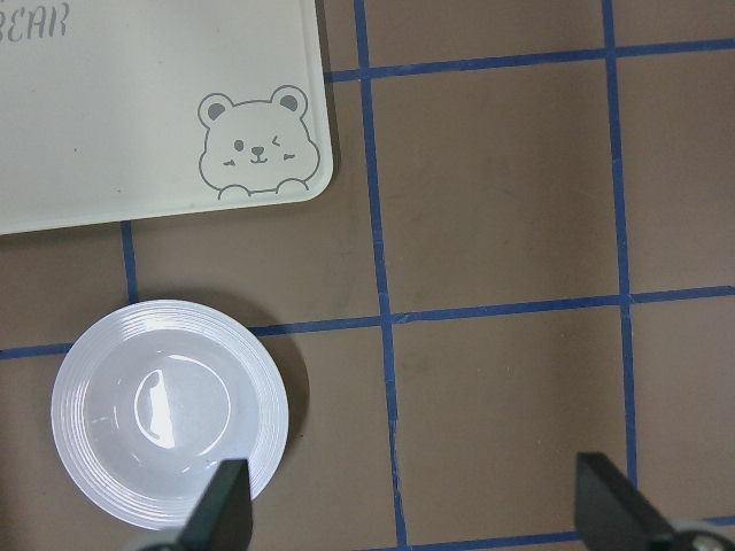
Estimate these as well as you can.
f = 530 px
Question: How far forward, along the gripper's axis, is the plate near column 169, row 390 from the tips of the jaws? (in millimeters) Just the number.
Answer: 358

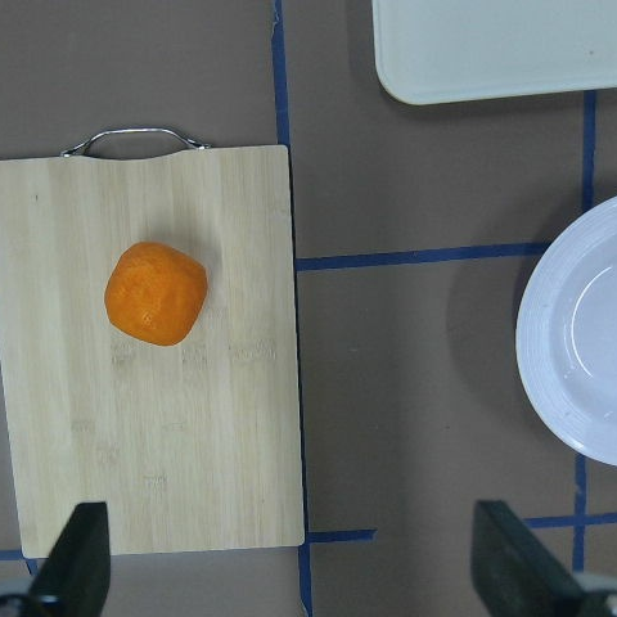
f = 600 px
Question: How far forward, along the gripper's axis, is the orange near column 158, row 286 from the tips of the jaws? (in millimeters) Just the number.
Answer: 254

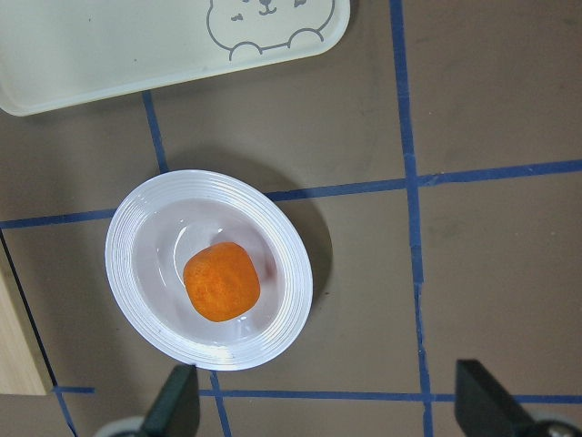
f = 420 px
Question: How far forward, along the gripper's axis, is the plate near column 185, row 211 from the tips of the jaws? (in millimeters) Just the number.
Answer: 271

